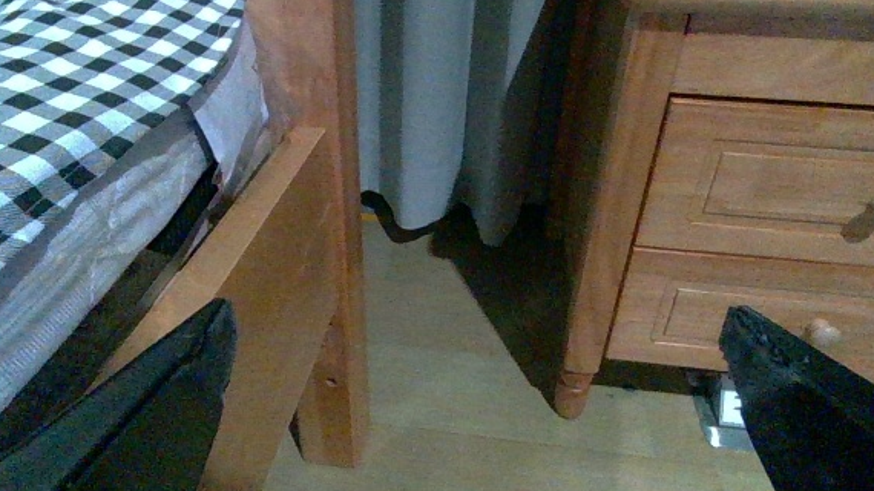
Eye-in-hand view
gripper to the checked mattress at pixel (54, 82): go left or go right? -> left
How far ahead, along the approach direction, is the checked mattress at pixel (54, 82) from the gripper fingers? -> approximately 0.162 meters
